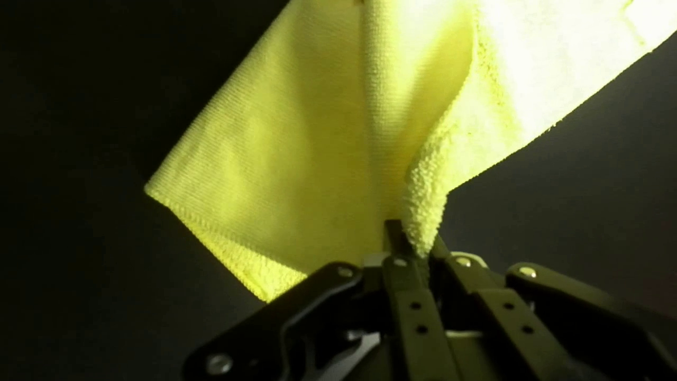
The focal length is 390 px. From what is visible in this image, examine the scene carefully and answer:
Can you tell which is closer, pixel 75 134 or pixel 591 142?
pixel 75 134

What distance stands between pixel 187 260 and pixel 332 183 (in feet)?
0.345

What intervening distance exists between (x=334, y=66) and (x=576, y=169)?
206 mm

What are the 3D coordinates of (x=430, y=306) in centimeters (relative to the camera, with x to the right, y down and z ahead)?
(2.3, 2.9, 9.7)

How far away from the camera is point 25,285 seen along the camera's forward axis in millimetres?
222

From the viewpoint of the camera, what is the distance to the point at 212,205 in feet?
0.695

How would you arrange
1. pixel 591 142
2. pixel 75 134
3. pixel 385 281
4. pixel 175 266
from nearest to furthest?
1. pixel 385 281
2. pixel 75 134
3. pixel 175 266
4. pixel 591 142

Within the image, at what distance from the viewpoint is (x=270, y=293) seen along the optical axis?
242mm

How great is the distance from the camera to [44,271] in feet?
0.727

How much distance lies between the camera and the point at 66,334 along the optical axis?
23.9 cm

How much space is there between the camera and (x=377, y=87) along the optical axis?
156 mm

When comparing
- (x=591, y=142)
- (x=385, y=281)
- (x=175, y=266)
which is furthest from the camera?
(x=591, y=142)

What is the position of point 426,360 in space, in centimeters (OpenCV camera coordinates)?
(1.7, 3.3, 7.6)

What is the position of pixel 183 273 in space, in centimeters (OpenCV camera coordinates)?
(-9.8, 5.1, 24.3)

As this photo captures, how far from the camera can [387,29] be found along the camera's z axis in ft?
0.515

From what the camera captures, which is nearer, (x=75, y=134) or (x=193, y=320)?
(x=75, y=134)

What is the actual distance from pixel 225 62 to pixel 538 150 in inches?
8.51

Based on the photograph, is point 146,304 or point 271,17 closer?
point 271,17

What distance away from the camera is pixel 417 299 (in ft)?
0.327

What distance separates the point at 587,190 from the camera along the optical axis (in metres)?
0.305

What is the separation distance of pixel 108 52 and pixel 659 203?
0.417m

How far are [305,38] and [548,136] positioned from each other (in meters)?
0.183

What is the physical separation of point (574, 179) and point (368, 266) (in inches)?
9.32
